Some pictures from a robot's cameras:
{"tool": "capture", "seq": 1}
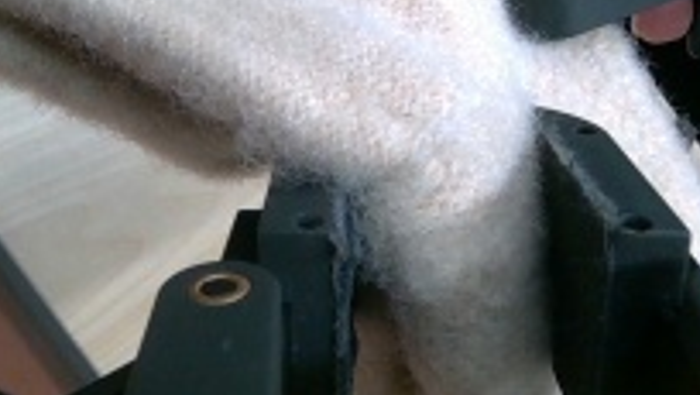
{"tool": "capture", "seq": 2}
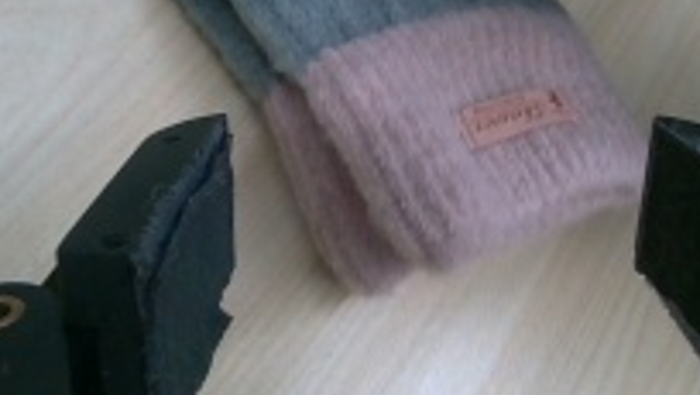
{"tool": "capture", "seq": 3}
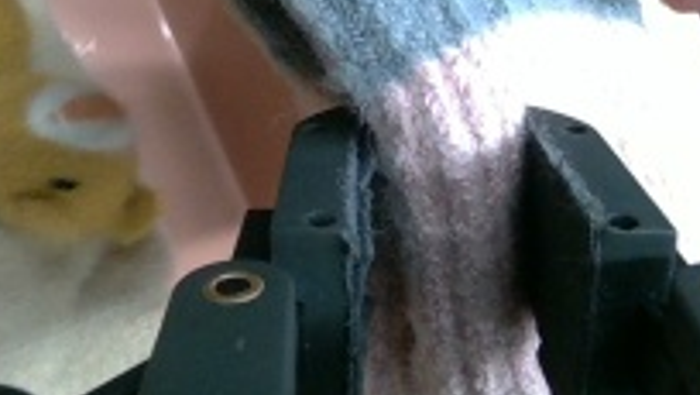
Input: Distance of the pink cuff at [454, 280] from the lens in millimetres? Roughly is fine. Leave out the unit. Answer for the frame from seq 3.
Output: 96
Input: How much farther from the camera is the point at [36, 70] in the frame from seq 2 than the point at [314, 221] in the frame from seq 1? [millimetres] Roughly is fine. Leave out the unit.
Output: 85
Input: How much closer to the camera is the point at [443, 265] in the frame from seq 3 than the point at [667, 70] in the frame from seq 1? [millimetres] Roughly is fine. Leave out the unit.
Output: 502
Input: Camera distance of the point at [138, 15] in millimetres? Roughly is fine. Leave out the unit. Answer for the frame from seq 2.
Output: 177
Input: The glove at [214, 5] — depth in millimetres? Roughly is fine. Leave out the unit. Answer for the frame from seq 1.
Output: 100
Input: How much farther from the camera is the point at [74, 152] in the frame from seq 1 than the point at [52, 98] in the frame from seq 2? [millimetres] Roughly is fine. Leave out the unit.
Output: 124
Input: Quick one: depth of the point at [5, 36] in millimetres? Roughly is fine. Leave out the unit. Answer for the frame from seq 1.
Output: 89
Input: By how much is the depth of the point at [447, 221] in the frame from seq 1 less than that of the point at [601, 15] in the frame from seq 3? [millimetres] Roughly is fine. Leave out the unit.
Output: 45
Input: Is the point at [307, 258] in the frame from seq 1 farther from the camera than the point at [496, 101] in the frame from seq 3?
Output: No.
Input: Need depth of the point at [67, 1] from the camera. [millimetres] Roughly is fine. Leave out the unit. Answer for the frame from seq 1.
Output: 97
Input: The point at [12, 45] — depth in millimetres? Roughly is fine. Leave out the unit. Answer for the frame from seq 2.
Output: 163
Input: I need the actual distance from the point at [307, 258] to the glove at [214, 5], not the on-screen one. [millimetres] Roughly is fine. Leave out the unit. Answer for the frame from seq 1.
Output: 43
